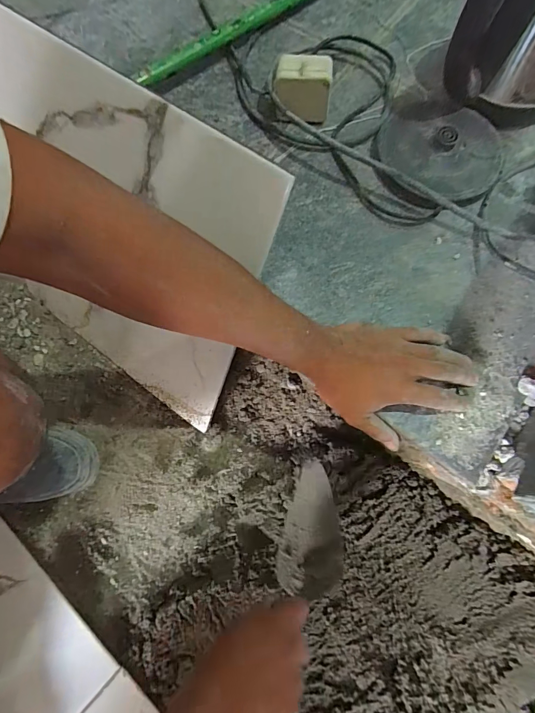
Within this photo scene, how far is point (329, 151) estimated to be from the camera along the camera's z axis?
0.448 m

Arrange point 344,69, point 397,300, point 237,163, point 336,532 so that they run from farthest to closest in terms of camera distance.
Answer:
point 344,69 > point 336,532 > point 397,300 > point 237,163

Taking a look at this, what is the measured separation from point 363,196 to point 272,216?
190 millimetres

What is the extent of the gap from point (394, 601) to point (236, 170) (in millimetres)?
543

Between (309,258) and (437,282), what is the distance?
14.8 centimetres

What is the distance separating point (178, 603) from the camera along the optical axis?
46.3 cm

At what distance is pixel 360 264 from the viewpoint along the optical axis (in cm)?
40.9

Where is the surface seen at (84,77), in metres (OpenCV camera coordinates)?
(-0.168, -0.256, 0.329)

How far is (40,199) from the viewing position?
0.184 metres

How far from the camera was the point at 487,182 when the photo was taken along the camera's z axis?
427 mm

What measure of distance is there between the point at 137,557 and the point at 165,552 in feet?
0.131

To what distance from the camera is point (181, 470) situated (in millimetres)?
538

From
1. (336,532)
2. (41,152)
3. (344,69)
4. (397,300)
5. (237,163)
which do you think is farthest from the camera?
(344,69)

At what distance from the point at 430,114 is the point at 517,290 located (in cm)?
25.1

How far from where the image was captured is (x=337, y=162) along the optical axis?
1.471ft

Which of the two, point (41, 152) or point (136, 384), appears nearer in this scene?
point (41, 152)

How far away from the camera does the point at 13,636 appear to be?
0.458 metres

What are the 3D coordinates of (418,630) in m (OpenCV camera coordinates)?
(0.194, 0.353, 0.461)

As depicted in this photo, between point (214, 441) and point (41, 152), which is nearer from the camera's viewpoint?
point (41, 152)

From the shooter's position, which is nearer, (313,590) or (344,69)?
(313,590)

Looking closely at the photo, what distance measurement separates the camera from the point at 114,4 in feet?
1.775

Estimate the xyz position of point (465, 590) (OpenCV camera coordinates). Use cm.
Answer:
(26.2, 31.0, 47.5)

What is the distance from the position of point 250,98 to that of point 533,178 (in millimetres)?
373
